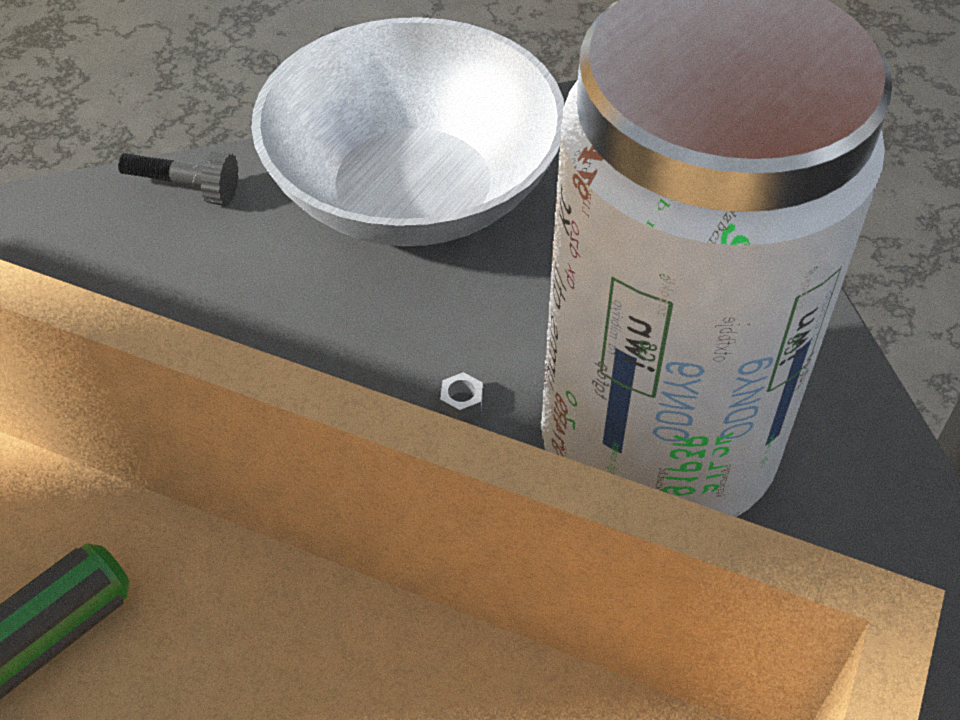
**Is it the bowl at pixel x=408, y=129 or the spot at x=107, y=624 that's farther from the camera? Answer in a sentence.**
Between the spot at x=107, y=624 and the bowl at pixel x=408, y=129, the one that lies farther from the camera is the bowl at pixel x=408, y=129.

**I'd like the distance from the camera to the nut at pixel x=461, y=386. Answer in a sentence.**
Seen from the camera, the nut at pixel x=461, y=386 lies at a depth of 39.1 cm.

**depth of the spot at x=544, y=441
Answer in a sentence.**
The estimated depth of the spot at x=544, y=441 from the camera is 37.1 cm.

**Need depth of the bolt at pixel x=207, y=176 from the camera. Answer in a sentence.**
The bolt at pixel x=207, y=176 has a depth from the camera of 43.3 cm.

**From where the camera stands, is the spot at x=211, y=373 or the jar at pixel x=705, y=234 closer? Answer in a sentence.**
The nearer to the camera, of the spot at x=211, y=373 and the jar at pixel x=705, y=234, is the jar at pixel x=705, y=234.

